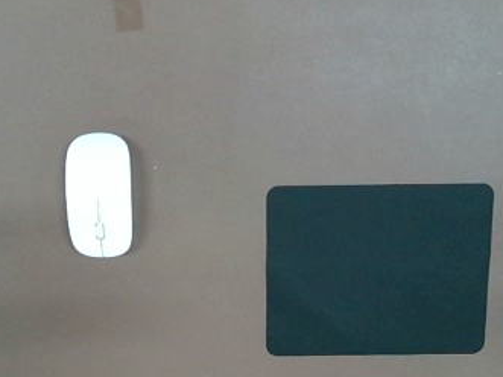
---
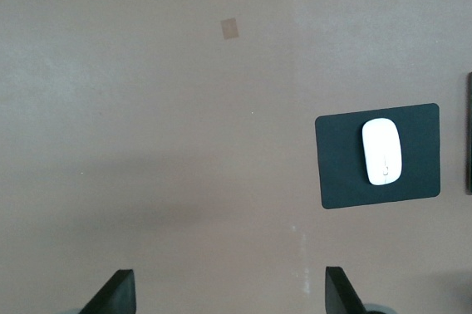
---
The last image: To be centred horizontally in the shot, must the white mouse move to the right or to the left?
left

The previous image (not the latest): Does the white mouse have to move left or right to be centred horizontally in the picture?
right

